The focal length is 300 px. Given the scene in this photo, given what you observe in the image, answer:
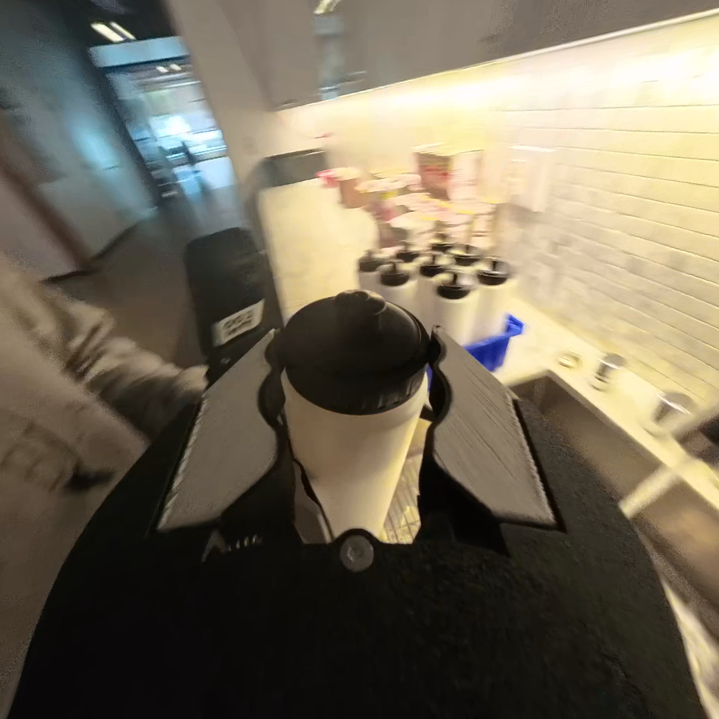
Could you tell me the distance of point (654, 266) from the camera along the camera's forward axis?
0.489 meters

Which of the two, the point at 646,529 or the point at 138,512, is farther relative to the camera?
the point at 646,529

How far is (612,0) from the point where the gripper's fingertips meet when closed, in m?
0.260

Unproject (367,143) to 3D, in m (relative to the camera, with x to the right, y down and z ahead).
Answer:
(0.041, -1.098, 1.537)

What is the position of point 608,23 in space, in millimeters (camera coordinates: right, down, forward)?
(157, -211, 190)

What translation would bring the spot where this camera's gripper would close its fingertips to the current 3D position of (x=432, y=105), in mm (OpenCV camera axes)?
(223, -761, 768)

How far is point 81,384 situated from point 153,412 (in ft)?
0.211

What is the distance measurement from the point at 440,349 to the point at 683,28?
0.619 metres

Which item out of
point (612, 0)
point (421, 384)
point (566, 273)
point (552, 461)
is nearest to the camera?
point (552, 461)

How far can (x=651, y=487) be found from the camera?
267 mm

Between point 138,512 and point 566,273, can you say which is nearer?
point 138,512

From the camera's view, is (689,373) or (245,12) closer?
(689,373)

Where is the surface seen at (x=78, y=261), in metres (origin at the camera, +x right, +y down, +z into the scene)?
(-3.656, -1.269, 3.924)

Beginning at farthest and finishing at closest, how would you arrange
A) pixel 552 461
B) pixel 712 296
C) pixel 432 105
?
pixel 432 105 > pixel 712 296 > pixel 552 461

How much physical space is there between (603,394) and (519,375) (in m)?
0.136

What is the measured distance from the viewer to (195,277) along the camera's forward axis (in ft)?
0.541

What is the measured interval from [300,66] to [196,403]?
3203 millimetres

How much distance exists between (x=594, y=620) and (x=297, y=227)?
67.60 inches

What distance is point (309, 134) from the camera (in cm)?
259.3

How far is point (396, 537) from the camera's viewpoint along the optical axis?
0.564 m

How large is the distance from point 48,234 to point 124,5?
3779 mm

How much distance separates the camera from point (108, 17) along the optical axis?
4481mm

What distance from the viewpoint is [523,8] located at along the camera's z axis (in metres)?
0.239

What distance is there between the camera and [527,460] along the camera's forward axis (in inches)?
2.87

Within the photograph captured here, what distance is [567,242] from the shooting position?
623mm

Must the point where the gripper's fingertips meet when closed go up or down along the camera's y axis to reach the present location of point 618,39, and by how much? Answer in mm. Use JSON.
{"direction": "up", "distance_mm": 460}

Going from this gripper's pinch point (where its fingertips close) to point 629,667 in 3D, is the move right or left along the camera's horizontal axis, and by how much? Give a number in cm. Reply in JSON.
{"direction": "right", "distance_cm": 3.8}
